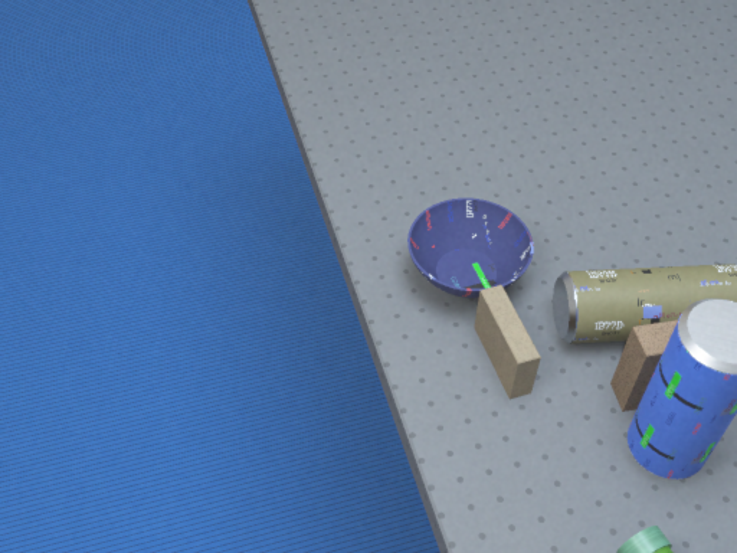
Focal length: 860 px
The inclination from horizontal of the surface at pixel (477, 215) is 61°.
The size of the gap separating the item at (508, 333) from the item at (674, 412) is 7.0cm.
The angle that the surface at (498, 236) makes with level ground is 54°.
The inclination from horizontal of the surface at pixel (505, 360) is 90°.
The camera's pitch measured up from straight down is 40°.
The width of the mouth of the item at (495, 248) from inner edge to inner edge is 9.2cm.
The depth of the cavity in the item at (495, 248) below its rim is 3.4cm.
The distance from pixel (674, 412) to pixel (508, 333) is 12.3cm.
